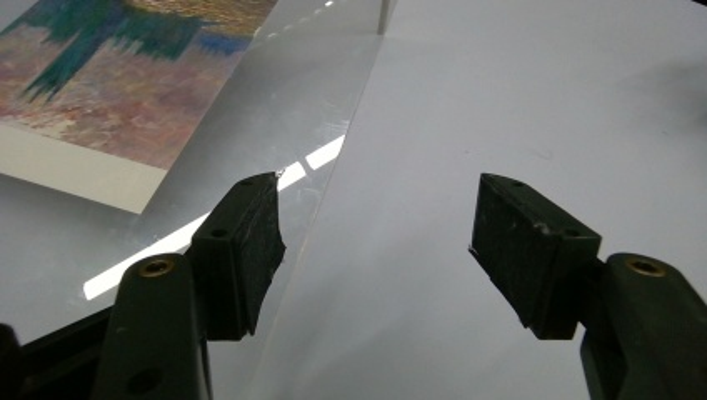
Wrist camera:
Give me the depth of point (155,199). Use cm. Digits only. 17.4
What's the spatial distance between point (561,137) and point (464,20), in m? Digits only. 0.165
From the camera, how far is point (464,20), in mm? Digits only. 336
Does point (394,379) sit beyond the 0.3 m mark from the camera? No
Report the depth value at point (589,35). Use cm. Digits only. 34.2
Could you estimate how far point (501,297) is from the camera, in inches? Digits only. 6.2
